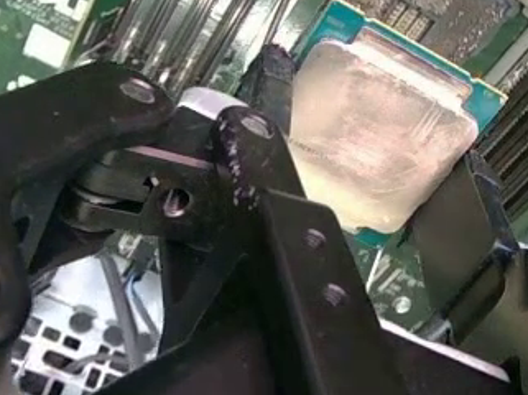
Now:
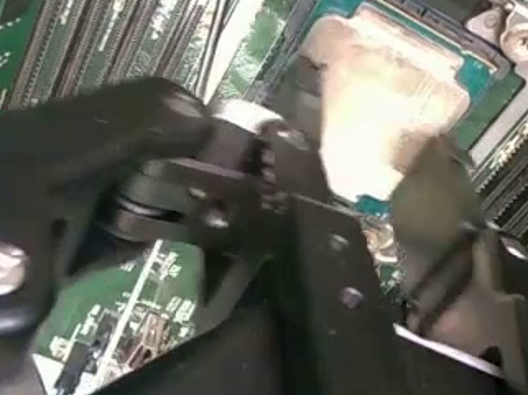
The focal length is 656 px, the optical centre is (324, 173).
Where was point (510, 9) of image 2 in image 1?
out of view
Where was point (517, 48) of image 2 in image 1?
out of view
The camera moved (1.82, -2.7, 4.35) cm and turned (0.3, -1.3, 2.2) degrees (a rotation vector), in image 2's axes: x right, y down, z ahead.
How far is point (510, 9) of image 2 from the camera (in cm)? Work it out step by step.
Match in image 1: out of view, so can't triangulate
Depth by eye ≈ 14.7 cm
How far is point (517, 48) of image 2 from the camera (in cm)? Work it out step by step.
Match in image 1: out of view, so can't triangulate
Depth by eye ≈ 15.1 cm
